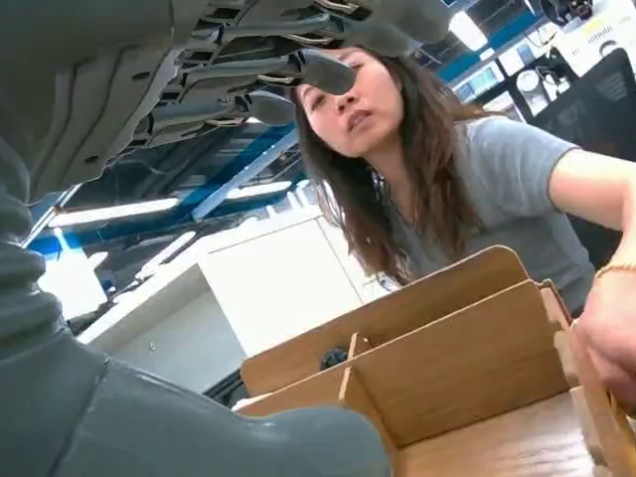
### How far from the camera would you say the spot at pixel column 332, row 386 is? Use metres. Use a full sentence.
The spot at pixel column 332, row 386 sits 0.207 metres from the camera.

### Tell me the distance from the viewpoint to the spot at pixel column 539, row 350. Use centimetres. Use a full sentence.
The spot at pixel column 539, row 350 has a depth from the camera of 17.1 centimetres.

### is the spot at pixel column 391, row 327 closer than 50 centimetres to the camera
Yes

